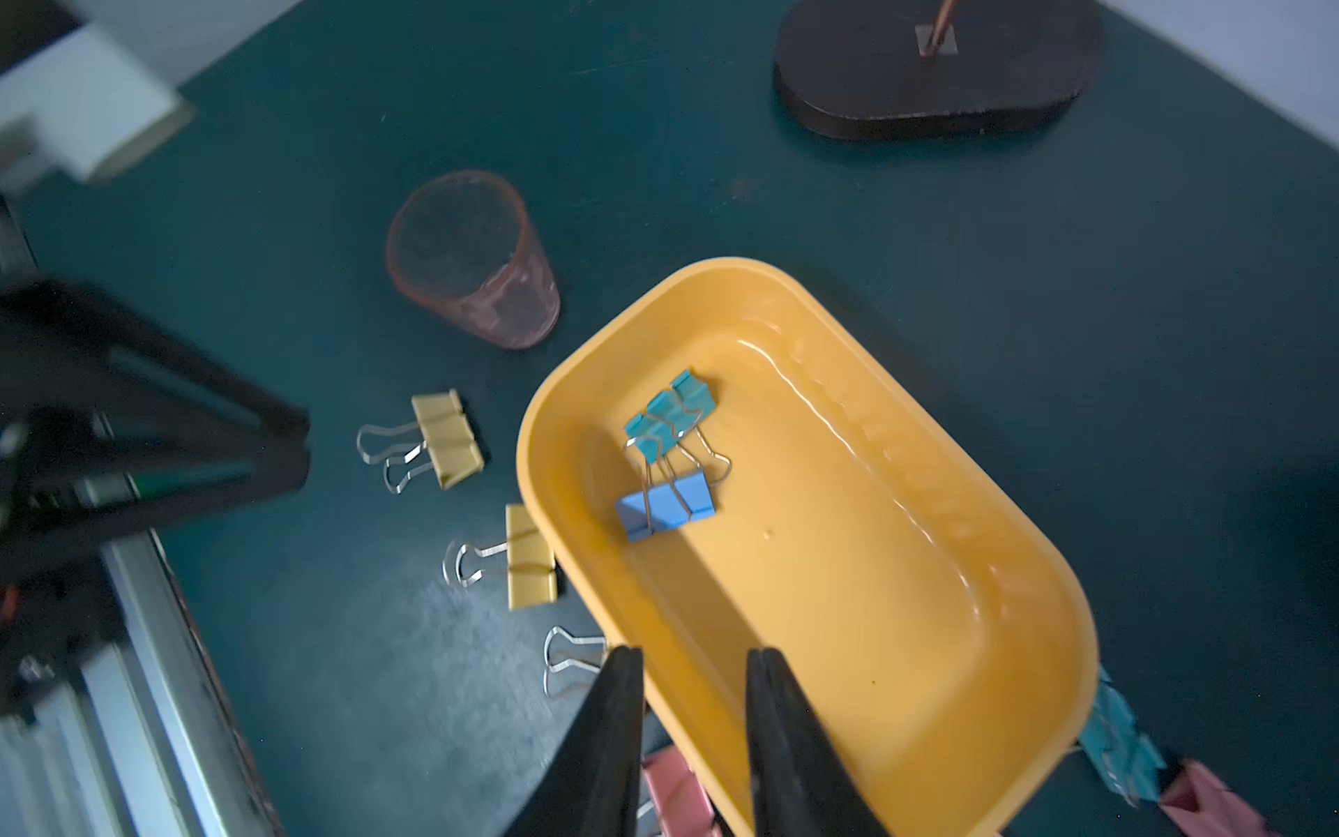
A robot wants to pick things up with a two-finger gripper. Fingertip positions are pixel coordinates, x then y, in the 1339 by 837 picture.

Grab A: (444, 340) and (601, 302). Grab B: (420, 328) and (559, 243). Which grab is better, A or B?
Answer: B

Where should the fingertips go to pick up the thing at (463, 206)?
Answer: [[423, 324], [546, 223]]

